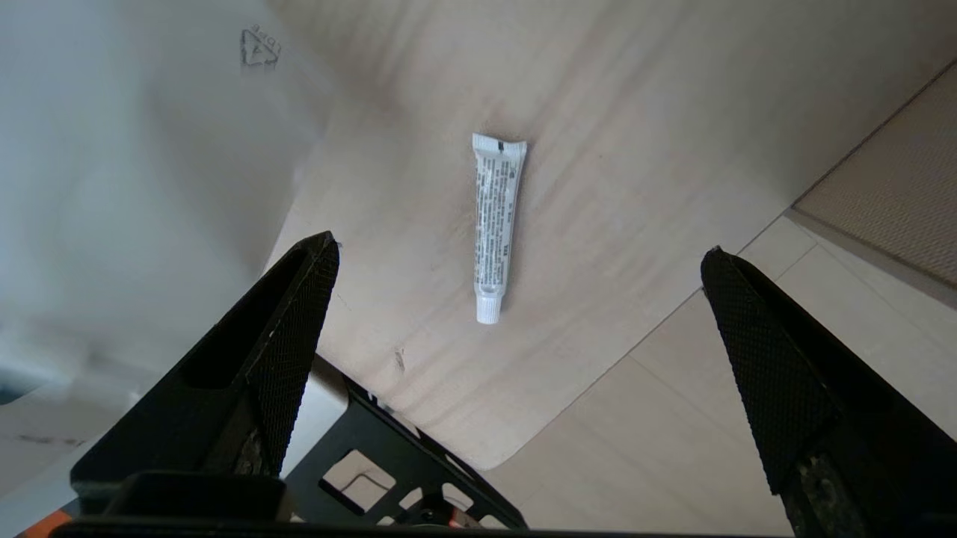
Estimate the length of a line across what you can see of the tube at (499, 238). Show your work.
Actual size ≈ 6.9 cm
Edge pixels: (499, 139), (499, 314)
Apparent size = 314 - 139 = 175 px
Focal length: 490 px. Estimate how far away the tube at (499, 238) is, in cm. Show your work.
Distance = focal length × actual size / apparent size = 490 × 6.9 / 175 = 19.3 cm
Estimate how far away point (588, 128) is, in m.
0.173
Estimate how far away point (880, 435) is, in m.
0.068
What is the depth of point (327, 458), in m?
0.429
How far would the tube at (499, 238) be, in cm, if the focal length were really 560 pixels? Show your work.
Distance = focal length × actual size / apparent size = 560 × 6.9 / 175 = 22.1 cm
